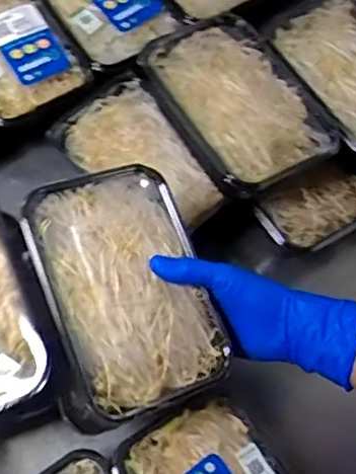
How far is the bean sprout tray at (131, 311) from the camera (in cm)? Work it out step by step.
Edge pixels: (76, 176), (156, 413)
Real span ~ 19.4 cm
Span in the image = sqrt((156 - 76)**2 + (413 - 176)**2) = 250 px
Focal length ~ 610 px
Depth = focal length * real span / span in the image = 610 * 19.4 / 250 = 47.3 cm
